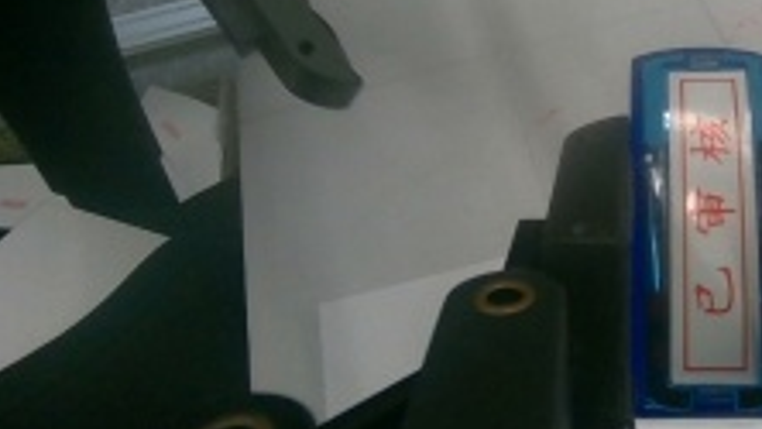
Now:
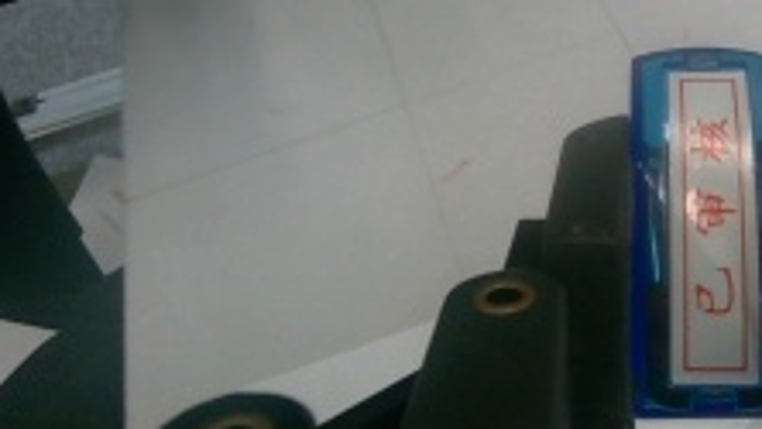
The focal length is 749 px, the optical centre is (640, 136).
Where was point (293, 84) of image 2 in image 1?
[393, 26]
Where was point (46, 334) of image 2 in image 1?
[161, 239]
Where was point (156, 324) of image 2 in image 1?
[272, 235]
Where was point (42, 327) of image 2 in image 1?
[157, 233]
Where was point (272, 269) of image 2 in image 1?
[377, 194]
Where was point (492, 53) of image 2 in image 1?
[580, 11]
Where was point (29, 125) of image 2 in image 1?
hidden
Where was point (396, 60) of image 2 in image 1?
[489, 11]
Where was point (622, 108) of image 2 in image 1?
hidden
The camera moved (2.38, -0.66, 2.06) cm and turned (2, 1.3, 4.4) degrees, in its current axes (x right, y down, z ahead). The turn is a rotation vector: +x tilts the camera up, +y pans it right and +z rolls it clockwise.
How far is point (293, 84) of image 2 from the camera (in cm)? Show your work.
Same point in image 1: (393, 26)
Lens distortion: small
With the camera's turn undone = (393, 26) rotated by (-2, -1.3, -4.4) degrees = (368, 72)
Parallax in x = 368 - 293 = 75 px
Pixels from centre = 368 - 640 = -272 px
Depth = (focal length * move right - pixels from centre * move ahead) / parallax = (749 * 2.38 - (-272) * 2.06) / 75 = (1782.62 - (-560.32)) / 75 = 2342.94 / 75 = 31.2 cm
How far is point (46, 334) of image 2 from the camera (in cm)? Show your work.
Same point in image 1: (161, 239)
Lens distortion: small
With the camera's turn undone = (161, 239) rotated by (-2, -1.3, -4.4) degrees = (144, 305)
Parallax in x = 144 - 46 = 98 px
Pixels from centre = 144 - 640 = -496 px
Depth = (focal length * move right - pixels from centre * move ahead) / parallax = (749 * 2.38 - (-496) * 2.06) / 98 = (1782.62 - (-1021.76)) / 98 = 2804.38 / 98 = 28.6 cm
